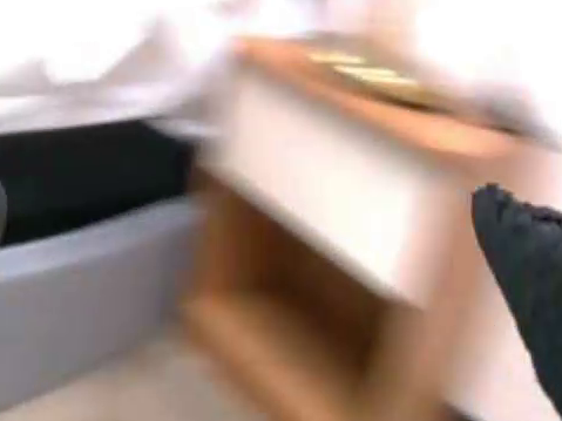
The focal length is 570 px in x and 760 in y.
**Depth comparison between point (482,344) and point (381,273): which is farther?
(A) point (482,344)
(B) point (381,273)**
A

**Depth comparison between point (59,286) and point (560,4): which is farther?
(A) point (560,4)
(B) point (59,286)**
A

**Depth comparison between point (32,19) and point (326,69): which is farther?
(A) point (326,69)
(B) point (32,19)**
A

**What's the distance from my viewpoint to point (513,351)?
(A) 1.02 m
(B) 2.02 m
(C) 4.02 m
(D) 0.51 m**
A

